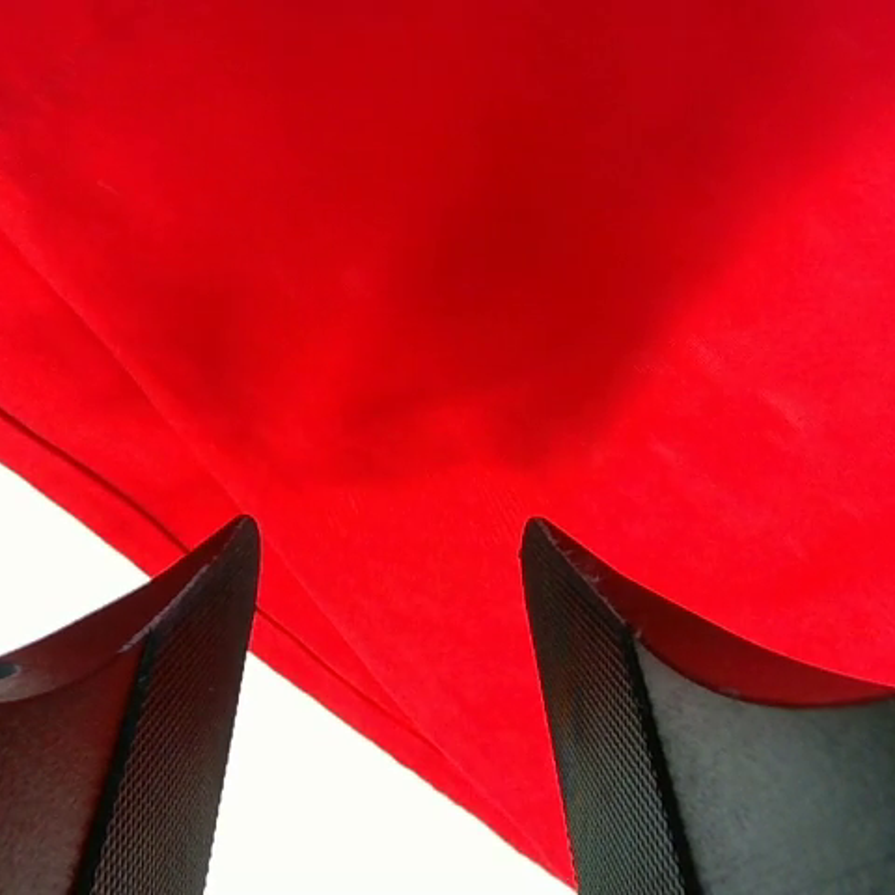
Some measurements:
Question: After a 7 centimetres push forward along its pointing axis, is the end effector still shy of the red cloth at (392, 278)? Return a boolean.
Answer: false

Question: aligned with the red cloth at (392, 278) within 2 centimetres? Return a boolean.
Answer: false

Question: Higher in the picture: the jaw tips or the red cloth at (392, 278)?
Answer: the red cloth at (392, 278)

